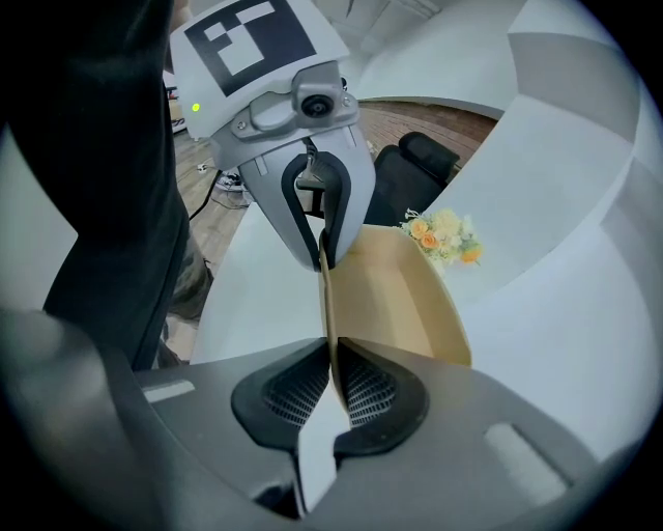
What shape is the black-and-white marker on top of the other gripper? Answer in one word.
Square
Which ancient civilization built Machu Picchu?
The Inca
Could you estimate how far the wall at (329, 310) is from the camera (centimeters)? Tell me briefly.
Around 11.1 cm.
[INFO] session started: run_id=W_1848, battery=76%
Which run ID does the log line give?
The run ID in the log line is W_1848.
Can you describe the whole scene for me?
Two grippers are holding the edge of a pale yellow tray on a white surface, seen through a wide, rounded lens. Orange and cream flowers sit beside the tray, and a black chair is in the background. Someone in dark clothing stands on the left.
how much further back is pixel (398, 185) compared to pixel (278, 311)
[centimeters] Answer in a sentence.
Pixel (398, 185) sits 48.6 cm further back.
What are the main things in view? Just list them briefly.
Two grippers, a yellow tray, flowers, a black chair, a person
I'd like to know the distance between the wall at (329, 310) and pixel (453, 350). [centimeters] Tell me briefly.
Roughly 14.5 cm.
